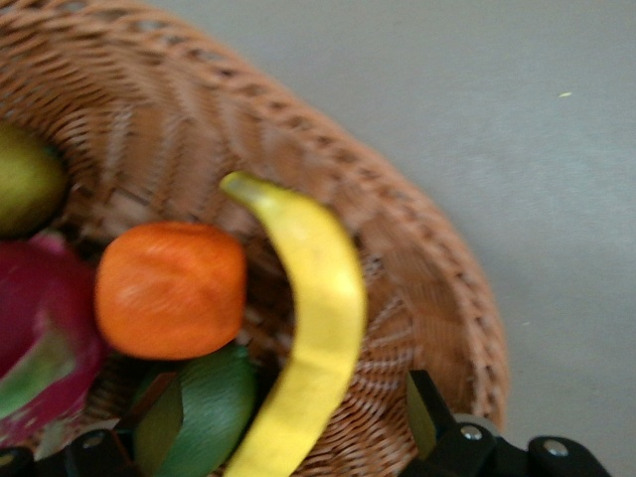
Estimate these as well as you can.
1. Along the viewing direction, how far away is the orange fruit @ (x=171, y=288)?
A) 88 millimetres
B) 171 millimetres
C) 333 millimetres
B) 171 millimetres
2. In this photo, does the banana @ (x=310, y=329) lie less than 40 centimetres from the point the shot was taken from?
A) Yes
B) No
A) Yes
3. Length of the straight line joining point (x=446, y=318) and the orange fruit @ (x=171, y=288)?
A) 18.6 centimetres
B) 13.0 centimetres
B) 13.0 centimetres
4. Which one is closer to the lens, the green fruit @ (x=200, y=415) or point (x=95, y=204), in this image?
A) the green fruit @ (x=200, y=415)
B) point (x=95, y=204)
A) the green fruit @ (x=200, y=415)
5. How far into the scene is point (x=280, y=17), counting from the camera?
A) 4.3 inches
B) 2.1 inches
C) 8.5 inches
C) 8.5 inches
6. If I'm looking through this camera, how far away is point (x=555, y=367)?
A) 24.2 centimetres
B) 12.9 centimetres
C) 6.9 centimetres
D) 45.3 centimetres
A) 24.2 centimetres
